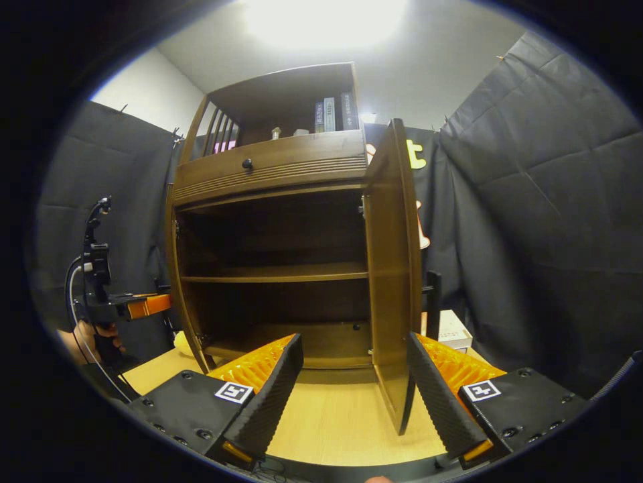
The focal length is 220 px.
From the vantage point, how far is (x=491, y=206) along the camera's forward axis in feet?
2.313

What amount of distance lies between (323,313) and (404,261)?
74.3cm

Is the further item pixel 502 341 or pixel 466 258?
pixel 466 258

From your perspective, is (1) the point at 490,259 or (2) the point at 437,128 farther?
(2) the point at 437,128

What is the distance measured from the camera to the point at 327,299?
85.2cm

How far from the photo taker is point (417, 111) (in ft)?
4.091

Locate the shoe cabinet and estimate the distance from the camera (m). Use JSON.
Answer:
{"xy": [272, 168], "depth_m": 0.483}

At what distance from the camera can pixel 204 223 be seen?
66.8 cm

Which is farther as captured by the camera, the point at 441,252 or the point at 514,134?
the point at 441,252

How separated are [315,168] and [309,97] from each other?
542 millimetres

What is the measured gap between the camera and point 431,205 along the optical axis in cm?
113.5

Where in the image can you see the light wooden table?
(333, 420)

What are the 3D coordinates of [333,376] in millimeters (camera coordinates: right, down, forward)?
(20, 475, 552)

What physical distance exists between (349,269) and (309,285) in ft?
1.249

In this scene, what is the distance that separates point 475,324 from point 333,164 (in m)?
1.048

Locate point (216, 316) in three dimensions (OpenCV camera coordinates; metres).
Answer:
(-0.388, 0.294, 0.664)

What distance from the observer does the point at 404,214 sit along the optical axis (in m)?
0.179

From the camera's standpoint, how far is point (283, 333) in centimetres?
72.6

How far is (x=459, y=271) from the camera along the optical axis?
3.239ft
